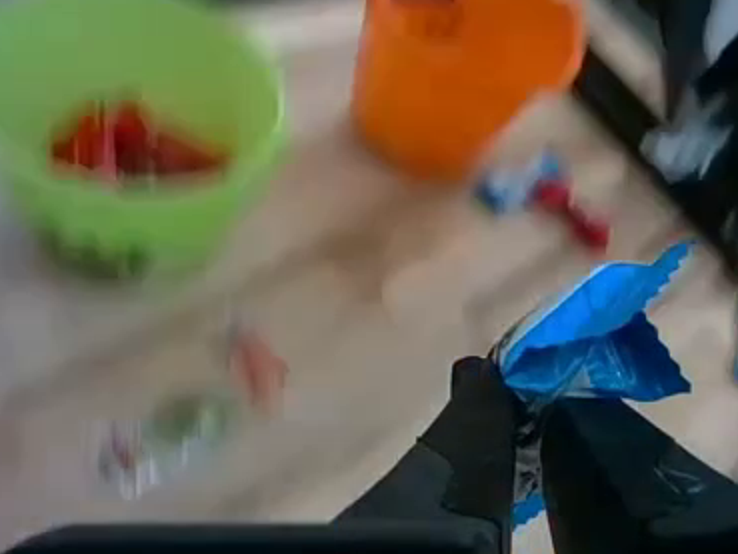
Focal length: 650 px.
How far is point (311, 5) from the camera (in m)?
0.573
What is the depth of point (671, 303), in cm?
56.9
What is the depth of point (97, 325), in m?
0.359
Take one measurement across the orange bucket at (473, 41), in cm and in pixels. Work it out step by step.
Actual size ≈ 15.3 cm
Edge pixels: (360, 47), (580, 58)
Apparent size = √((580 − 360)² + (58 − 47)²) = 220 px
